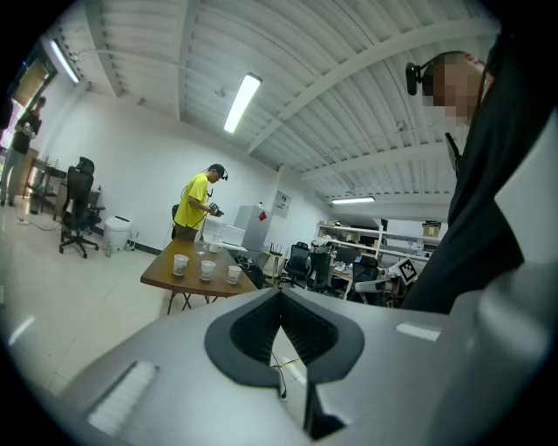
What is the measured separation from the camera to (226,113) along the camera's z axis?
1.939 m

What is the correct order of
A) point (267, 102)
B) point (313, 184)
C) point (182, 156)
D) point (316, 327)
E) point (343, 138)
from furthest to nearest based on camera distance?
point (313, 184), point (182, 156), point (343, 138), point (267, 102), point (316, 327)

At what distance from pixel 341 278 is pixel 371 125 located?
2.732m

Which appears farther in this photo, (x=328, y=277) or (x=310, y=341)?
(x=328, y=277)

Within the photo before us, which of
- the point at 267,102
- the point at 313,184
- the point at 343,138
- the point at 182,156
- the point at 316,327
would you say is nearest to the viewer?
the point at 316,327

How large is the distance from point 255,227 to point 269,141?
6.048 ft

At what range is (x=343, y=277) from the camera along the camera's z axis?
7.108 ft

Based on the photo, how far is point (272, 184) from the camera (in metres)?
3.272

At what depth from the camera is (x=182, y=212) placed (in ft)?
4.045

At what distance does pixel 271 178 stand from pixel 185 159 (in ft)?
6.599

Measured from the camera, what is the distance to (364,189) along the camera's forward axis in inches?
123.44

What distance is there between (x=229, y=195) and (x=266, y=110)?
5.845 feet

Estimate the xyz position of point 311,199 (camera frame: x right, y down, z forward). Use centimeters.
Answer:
(102.3, -67.8, 393.4)

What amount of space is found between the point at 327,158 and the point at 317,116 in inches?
40.67

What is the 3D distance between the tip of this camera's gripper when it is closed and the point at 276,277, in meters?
3.207

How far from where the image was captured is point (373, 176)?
2.480 metres

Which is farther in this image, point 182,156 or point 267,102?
point 182,156

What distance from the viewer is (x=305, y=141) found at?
1995mm

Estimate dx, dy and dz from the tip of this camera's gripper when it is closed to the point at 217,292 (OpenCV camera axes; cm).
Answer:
(-30.0, 28.5, 44.5)

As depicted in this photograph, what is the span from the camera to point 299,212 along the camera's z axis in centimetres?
363.2

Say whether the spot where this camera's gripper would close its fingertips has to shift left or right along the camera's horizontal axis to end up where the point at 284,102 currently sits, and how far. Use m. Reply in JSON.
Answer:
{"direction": "right", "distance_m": 0.085}

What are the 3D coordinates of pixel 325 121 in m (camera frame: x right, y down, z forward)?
(0.729, -1.554, 1.674)

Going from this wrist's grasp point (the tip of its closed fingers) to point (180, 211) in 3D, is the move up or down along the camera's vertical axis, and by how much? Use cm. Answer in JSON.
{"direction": "up", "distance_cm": 17.0}

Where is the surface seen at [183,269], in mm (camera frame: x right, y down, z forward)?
(-478, 241, 558)

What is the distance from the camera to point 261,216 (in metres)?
2.533

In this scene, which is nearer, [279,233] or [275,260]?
[275,260]

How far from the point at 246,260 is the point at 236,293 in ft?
5.076
